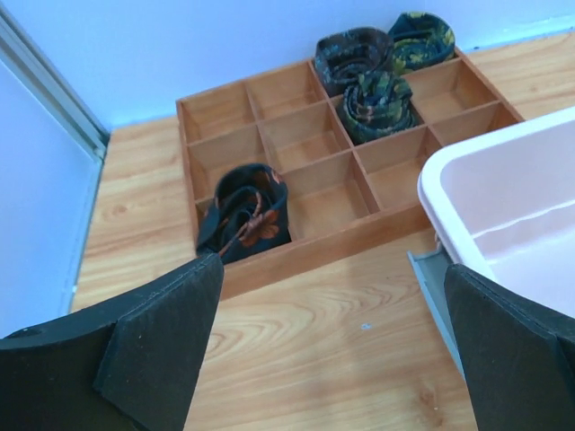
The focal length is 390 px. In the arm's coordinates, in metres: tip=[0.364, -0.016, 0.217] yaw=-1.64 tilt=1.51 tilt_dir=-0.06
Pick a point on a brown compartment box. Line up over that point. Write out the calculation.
Brown compartment box: pixel (280, 138)
Where the gripper would land: (372, 391)
Error right in the image ≈ -0.095 m
Error up in the image ≈ 0.277 m
Image right, in the arm's axes = (cos(yaw), sin(yaw)) = (cos(-1.64), sin(-1.64)) = (-0.069, -0.998)
Image up, in the arm's axes = (-sin(yaw), cos(yaw)) = (0.998, -0.069)
Move = error right × image right + error up × image up = -0.095 × (-0.069, -0.998) + 0.277 × (0.998, -0.069) = (0.283, 0.076) m
New position = tip + move = (0.364, -0.016) + (0.283, 0.076) = (0.647, 0.060) m
Length of the move = √(0.283² + 0.076²) = 0.293 m
Lined up already (within 0.02 m)? 0.293 ≥ 0.02, so no
